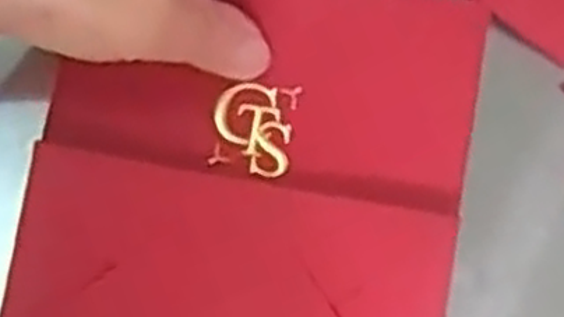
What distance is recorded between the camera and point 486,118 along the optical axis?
56.1cm

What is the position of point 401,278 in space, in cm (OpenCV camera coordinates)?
(3.7, 3.8, 32.8)

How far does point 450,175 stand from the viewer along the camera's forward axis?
13.32 inches

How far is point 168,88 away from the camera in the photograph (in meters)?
0.345

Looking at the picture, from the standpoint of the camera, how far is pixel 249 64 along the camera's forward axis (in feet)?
1.124

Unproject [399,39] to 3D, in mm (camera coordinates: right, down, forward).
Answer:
(38, -39, 342)

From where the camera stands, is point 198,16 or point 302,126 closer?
point 198,16

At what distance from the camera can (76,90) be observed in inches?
13.43

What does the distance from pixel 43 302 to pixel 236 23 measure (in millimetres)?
110

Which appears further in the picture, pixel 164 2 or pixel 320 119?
pixel 320 119

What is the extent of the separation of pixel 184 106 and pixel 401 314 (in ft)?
0.325

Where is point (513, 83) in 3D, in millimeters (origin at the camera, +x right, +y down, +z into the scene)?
(119, -39, 549)

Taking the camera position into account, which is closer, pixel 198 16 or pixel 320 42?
pixel 198 16

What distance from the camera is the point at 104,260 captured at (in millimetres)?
330

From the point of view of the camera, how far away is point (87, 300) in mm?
330

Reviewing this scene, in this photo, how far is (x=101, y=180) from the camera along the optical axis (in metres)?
0.331

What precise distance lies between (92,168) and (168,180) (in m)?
0.025

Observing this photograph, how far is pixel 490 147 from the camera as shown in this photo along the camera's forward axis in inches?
22.47

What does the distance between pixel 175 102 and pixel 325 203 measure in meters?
0.062

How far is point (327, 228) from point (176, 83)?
0.230 ft
